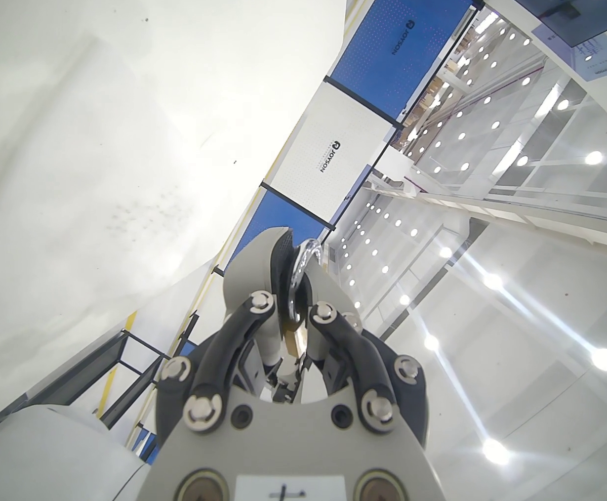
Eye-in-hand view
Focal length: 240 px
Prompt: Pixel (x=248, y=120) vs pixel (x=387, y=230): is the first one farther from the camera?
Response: No

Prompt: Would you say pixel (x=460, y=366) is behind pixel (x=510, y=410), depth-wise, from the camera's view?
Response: Yes

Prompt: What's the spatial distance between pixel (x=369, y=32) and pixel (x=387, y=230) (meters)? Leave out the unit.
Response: 9.80

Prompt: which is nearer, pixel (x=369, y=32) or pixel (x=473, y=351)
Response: pixel (x=369, y=32)

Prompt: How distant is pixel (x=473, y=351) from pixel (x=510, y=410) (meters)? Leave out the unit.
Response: 1.78

